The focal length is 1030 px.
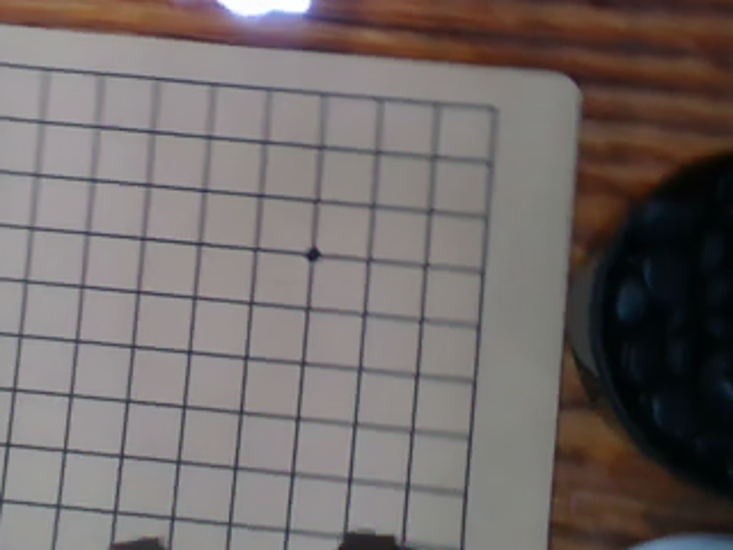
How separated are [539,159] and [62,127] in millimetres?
199

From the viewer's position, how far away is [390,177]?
1.418 feet

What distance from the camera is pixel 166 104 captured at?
426 mm

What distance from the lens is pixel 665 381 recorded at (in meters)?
0.395

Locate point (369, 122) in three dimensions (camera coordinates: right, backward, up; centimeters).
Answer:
(0.1, -43.3, 6.4)

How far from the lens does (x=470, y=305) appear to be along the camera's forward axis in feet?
1.417

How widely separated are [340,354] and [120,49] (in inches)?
6.19

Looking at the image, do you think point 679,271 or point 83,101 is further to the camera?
point 83,101

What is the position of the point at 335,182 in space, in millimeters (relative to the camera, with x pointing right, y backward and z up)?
(-13, -430, 39)

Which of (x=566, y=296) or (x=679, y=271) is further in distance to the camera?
(x=566, y=296)

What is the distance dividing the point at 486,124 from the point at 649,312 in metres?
0.102

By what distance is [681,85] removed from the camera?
1.454ft

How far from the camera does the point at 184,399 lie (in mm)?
421

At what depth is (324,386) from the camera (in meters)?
0.426

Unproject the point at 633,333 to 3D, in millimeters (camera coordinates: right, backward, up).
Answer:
(98, -395, -22)

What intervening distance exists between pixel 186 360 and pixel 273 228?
0.216ft

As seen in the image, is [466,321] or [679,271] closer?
[679,271]

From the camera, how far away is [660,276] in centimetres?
39.4

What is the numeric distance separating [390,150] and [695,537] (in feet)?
0.650

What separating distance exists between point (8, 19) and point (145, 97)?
0.219ft

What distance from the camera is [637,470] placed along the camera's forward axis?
433 millimetres
